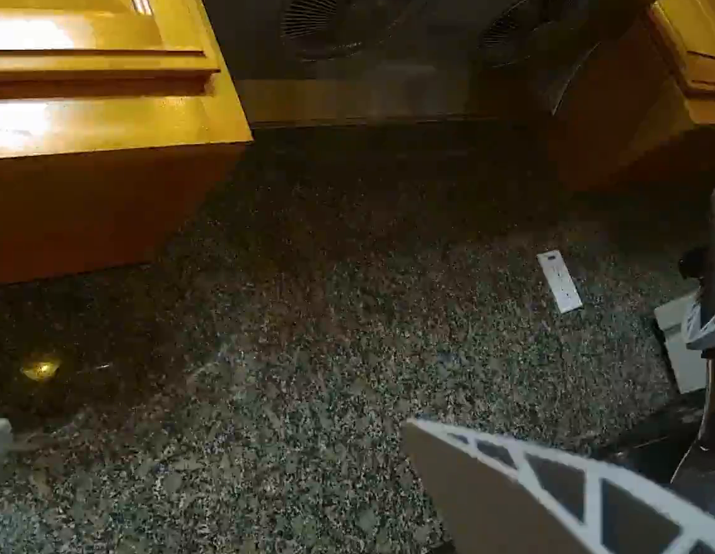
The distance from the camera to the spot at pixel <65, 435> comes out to 59 cm.
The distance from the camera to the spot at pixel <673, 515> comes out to 7 cm.
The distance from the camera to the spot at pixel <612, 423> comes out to 114 cm.
